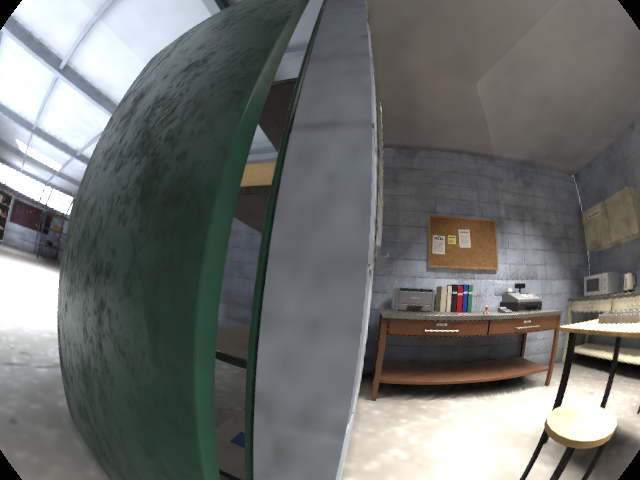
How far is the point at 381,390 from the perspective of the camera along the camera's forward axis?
1777 mm

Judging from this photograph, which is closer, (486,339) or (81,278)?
(81,278)

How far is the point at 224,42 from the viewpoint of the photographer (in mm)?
418

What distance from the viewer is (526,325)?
1367mm

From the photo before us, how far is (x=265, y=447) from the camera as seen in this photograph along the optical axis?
20.7 cm

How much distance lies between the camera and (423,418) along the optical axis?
3.930 ft

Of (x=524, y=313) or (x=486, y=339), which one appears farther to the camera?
(x=486, y=339)

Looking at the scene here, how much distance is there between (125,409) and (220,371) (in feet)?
6.173

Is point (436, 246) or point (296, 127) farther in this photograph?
point (436, 246)

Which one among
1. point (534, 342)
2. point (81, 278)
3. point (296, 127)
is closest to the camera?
point (296, 127)

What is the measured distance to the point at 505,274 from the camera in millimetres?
2077

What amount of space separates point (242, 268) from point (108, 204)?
252.1 centimetres

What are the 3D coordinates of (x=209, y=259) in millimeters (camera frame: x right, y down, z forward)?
(-127, 22, 244)

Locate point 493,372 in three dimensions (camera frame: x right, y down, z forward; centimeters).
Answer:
(163.0, 124.5, 147.7)

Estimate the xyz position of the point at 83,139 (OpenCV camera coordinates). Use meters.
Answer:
(-4.485, -1.906, 2.392)

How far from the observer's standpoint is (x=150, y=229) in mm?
289

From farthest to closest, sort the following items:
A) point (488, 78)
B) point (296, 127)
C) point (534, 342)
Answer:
point (534, 342) → point (488, 78) → point (296, 127)

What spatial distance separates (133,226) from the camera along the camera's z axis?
1.028ft

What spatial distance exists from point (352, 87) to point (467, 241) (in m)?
2.562

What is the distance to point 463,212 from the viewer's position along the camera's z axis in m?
2.367

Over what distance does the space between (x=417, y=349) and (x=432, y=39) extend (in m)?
2.938

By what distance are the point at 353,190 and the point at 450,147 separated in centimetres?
300.8

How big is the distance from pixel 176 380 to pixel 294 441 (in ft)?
0.540
